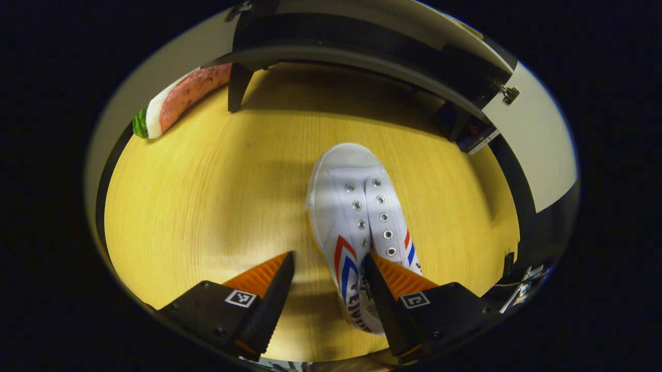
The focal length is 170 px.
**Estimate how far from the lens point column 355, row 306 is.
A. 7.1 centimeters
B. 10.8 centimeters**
B. 10.8 centimeters

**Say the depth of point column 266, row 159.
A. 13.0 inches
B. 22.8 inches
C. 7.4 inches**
C. 7.4 inches

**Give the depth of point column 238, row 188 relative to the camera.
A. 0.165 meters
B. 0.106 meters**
A. 0.165 meters

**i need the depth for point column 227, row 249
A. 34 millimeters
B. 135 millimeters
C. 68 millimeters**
B. 135 millimeters

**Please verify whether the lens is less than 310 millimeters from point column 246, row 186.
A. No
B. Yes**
B. Yes

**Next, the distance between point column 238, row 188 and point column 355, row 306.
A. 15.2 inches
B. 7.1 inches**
B. 7.1 inches

